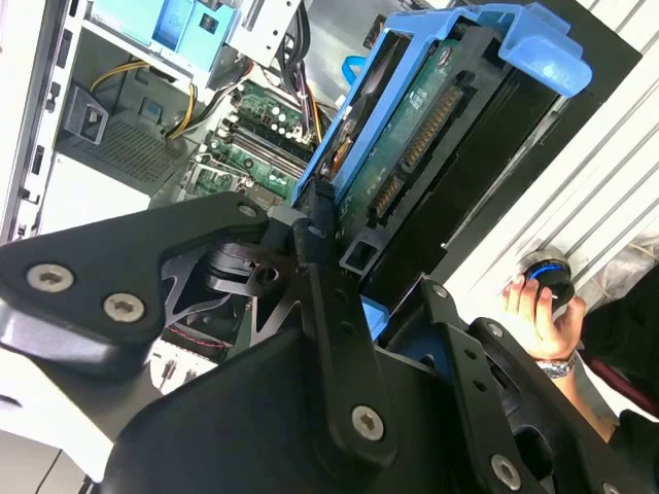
Which is closest to the camera between the spot at (542, 334) and the spot at (591, 362)?
=> The spot at (542, 334).
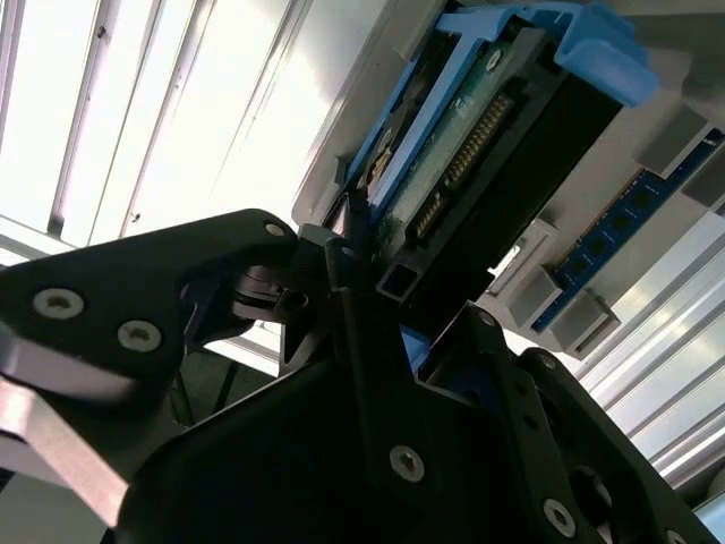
Which is closest to the camera between the spot at (339, 85) and the spot at (441, 422)?
=> The spot at (441, 422).
